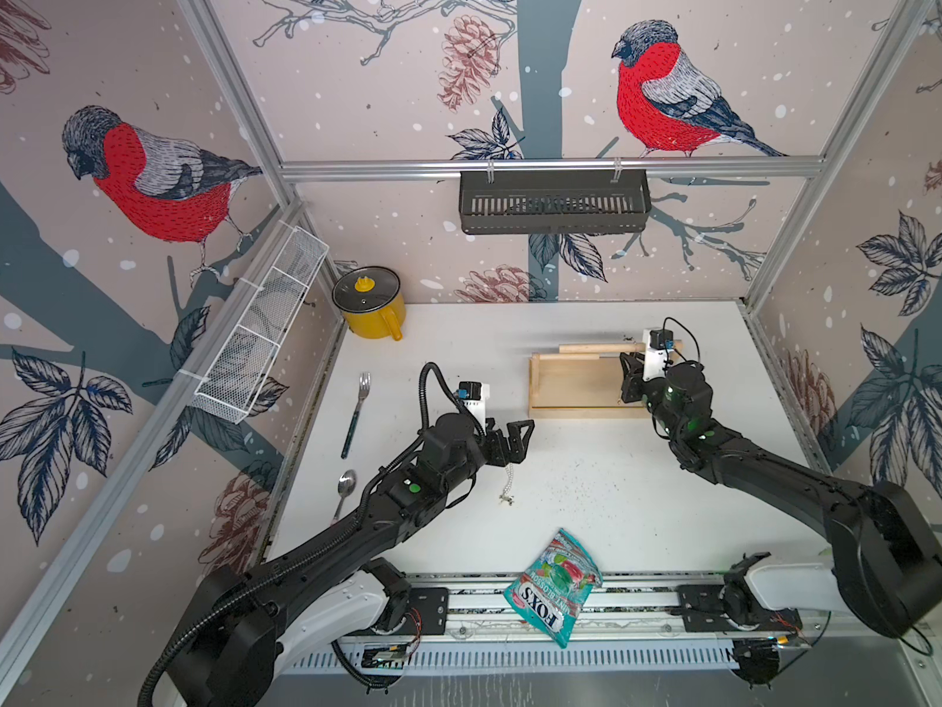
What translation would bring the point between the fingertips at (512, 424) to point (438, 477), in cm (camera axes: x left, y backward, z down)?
9.9, 20.1, 3.6
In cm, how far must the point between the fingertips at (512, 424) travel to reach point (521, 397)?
22.7
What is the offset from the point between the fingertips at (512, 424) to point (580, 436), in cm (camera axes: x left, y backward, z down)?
-15.1, -16.8, 6.1
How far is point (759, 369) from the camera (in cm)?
109.3
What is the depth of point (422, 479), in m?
0.631
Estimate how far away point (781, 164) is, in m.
0.944
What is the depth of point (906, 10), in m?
0.724
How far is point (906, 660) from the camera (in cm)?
70.8
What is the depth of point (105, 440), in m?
0.581
